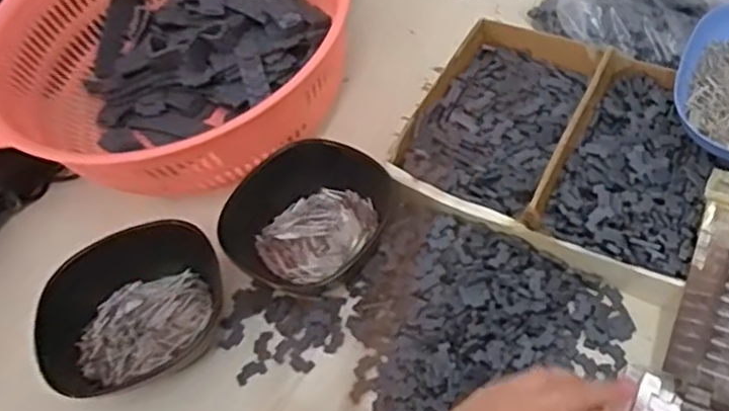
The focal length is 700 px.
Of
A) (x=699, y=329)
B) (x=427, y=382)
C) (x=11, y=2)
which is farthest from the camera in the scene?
(x=11, y=2)

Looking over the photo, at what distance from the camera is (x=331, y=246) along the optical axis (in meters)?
0.514

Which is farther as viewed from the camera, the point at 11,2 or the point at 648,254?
the point at 11,2

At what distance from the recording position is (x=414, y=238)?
1.623 feet

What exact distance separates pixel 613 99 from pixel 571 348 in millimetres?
187

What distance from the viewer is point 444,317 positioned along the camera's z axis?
0.464 meters

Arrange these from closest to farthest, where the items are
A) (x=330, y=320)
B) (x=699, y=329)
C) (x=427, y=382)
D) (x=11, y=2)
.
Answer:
(x=699, y=329)
(x=427, y=382)
(x=330, y=320)
(x=11, y=2)

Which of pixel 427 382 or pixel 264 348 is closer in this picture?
pixel 427 382

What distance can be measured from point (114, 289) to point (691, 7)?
1.594 feet

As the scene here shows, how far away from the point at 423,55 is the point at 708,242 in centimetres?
30.5

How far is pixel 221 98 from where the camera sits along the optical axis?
0.602m

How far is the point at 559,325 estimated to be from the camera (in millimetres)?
451

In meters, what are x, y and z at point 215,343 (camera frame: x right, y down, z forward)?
(-0.092, 0.087, 0.506)

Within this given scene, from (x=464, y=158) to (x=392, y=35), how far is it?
168mm

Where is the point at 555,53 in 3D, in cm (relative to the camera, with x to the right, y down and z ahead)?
(15.5, -12.4, 54.8)

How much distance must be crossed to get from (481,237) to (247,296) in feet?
0.552

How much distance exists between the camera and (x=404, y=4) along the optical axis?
0.649 m

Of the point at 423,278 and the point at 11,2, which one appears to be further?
the point at 11,2

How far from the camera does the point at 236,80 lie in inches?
23.50

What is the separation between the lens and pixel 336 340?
490 mm

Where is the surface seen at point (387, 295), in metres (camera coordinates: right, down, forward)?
(0.018, 0.058, 0.489)

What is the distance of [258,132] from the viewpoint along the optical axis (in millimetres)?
510

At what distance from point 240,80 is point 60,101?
0.445 ft
